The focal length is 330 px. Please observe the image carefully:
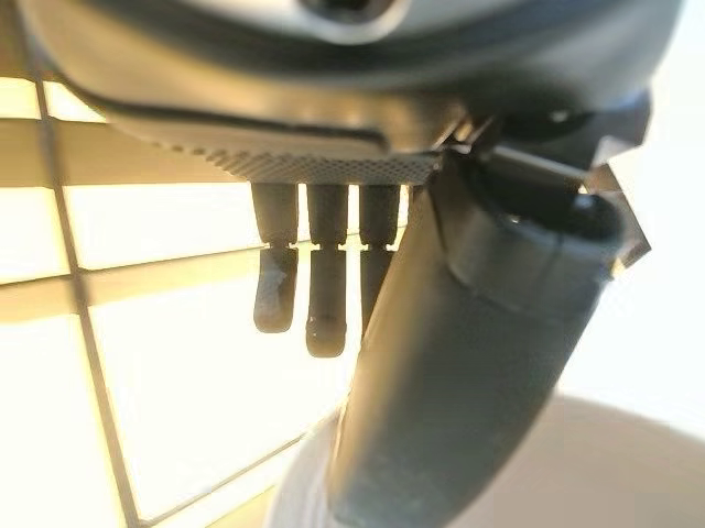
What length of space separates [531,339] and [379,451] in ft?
0.155

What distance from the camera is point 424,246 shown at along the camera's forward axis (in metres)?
0.063

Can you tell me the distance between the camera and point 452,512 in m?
0.088

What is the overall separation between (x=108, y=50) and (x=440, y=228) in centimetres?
5.7

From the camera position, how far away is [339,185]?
101 millimetres

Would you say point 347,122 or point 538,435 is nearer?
point 347,122

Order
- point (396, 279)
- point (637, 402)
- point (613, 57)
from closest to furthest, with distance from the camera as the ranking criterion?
point (613, 57)
point (396, 279)
point (637, 402)

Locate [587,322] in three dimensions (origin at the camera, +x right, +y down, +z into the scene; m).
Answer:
(0.041, 0.008, 0.062)

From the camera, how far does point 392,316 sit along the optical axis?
0.232 feet

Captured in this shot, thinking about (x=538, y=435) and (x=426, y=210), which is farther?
(x=538, y=435)

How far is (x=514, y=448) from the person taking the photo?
78 millimetres

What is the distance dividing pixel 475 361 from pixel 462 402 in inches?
0.43

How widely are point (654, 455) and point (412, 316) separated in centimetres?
28.7

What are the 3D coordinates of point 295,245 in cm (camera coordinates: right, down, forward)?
(-2.8, -1.2, 12.9)

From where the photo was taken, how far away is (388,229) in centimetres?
11.6

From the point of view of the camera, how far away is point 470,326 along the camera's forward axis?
0.204 feet

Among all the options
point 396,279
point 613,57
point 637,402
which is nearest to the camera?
point 613,57

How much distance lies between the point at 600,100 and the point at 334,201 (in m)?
0.076

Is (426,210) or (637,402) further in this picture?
(637,402)

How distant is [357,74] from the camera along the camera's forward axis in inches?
1.92

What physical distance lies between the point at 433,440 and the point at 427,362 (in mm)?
22

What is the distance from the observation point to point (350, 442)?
8.9 cm

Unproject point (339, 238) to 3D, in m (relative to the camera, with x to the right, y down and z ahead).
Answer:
(-0.011, -0.015, 0.123)
